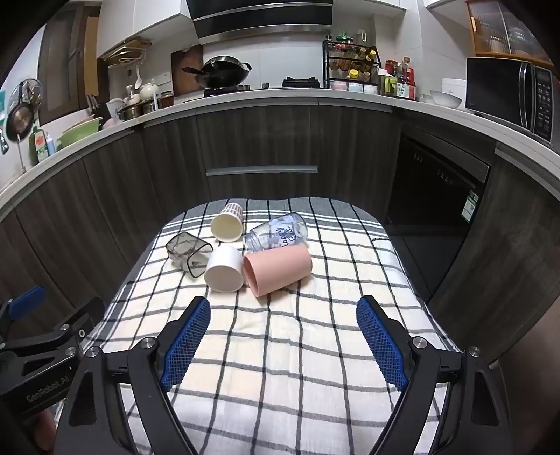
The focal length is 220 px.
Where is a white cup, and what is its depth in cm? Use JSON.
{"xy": [224, 269], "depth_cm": 34.5}
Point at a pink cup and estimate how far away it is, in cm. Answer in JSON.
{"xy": [271, 269], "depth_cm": 34.0}
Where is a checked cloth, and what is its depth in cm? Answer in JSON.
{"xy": [282, 375], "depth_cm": 25.3}
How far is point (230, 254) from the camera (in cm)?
37.0
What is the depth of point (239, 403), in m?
0.22
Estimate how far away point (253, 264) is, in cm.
33.3
